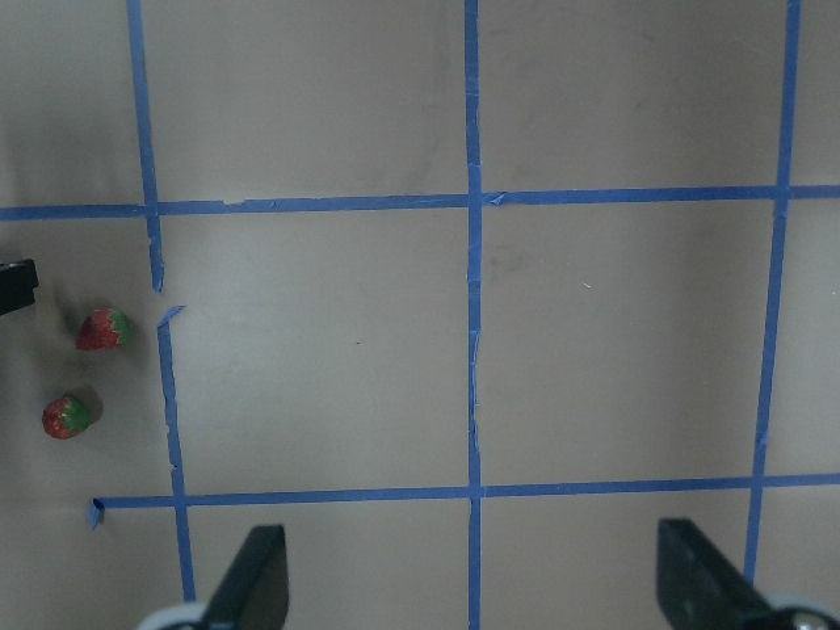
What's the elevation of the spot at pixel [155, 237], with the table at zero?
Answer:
0.0 inches.
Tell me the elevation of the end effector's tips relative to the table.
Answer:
12.8 inches.
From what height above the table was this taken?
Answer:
18.5 inches.
